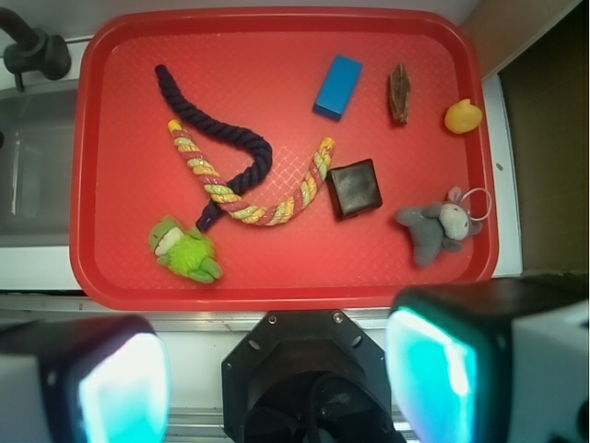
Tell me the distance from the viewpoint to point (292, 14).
292 millimeters

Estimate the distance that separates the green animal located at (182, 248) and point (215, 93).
154 millimeters

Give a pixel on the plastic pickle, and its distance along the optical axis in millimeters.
Not in frame

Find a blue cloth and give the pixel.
Not found

